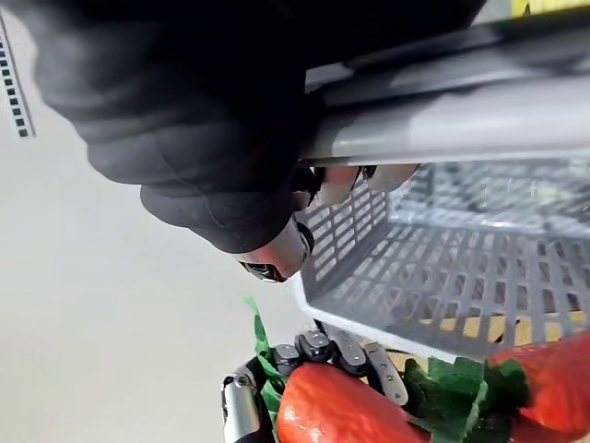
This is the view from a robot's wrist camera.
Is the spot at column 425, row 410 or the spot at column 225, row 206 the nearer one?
the spot at column 225, row 206
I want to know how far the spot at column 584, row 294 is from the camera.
21.0 centimeters
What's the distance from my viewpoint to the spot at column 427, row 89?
6.0 centimeters
